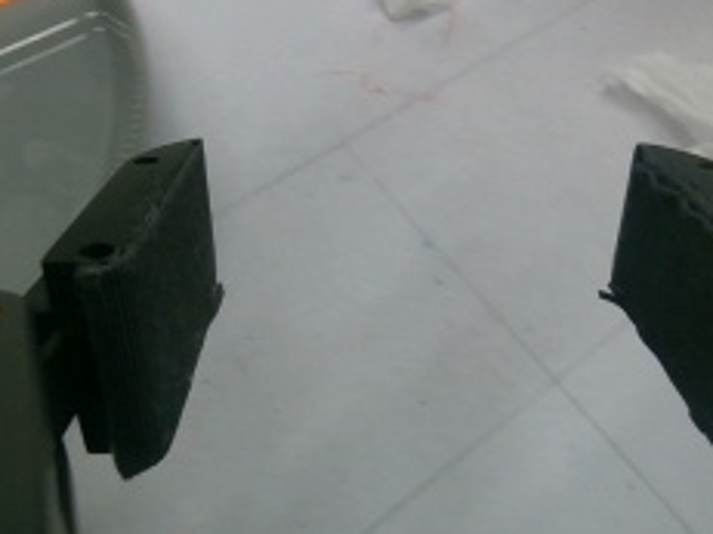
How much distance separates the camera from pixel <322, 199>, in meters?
About 0.195 m

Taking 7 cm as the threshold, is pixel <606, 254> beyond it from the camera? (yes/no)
Yes

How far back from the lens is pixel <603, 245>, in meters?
About 0.186 m

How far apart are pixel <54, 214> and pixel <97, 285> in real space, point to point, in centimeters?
About 12.9 cm

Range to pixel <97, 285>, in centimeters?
About 7.6 cm

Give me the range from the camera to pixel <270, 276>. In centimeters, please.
About 18.4 cm

